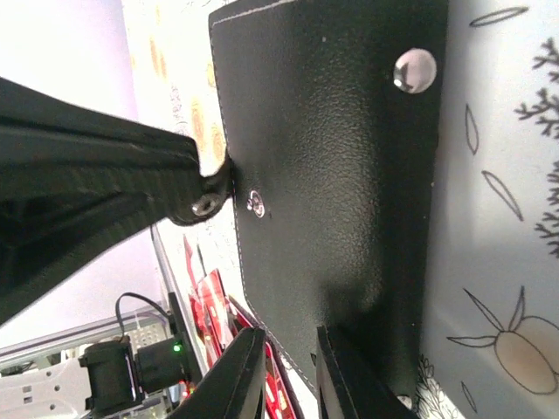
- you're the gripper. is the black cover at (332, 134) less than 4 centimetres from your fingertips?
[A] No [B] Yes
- A
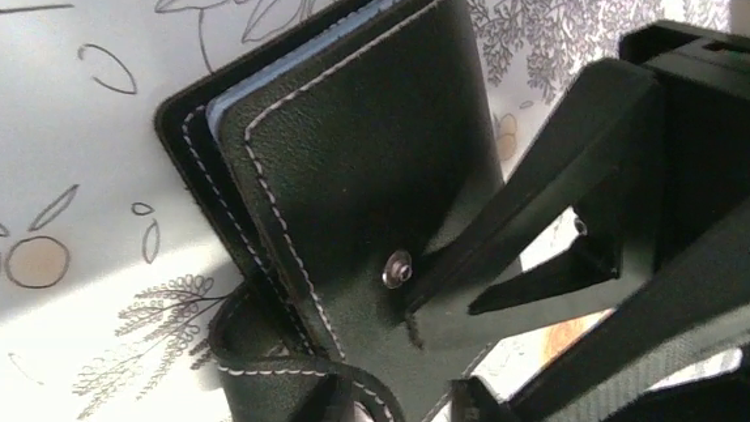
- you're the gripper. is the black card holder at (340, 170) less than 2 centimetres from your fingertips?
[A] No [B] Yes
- A
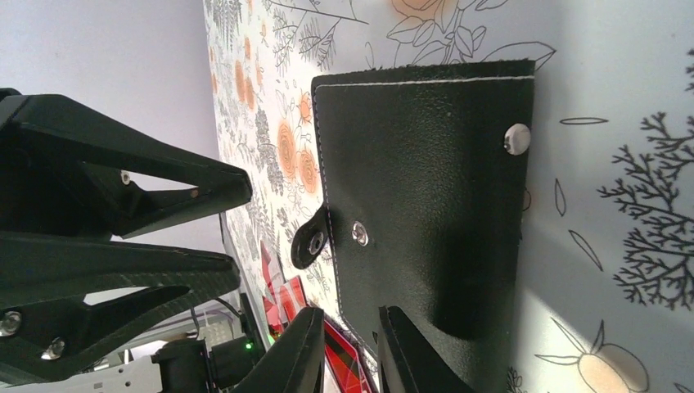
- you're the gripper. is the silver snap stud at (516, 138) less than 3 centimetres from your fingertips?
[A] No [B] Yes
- A
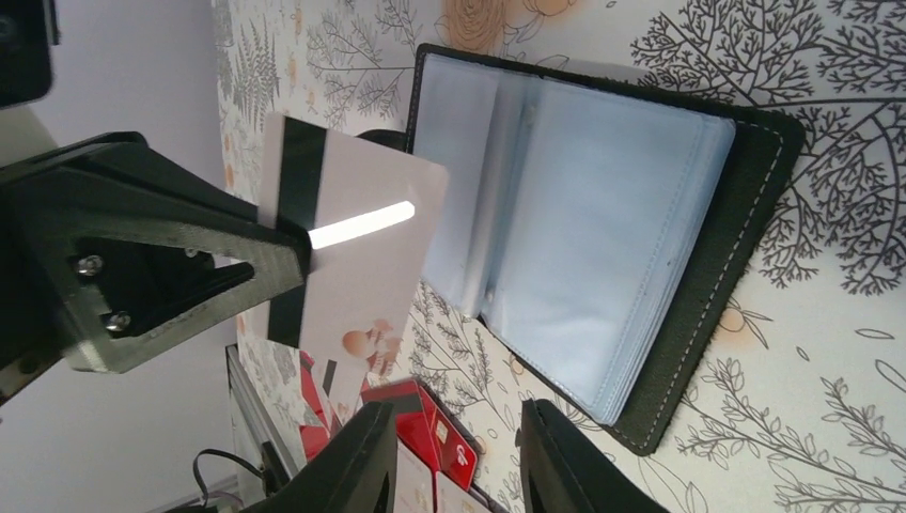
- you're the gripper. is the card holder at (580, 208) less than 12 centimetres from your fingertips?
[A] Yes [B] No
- A
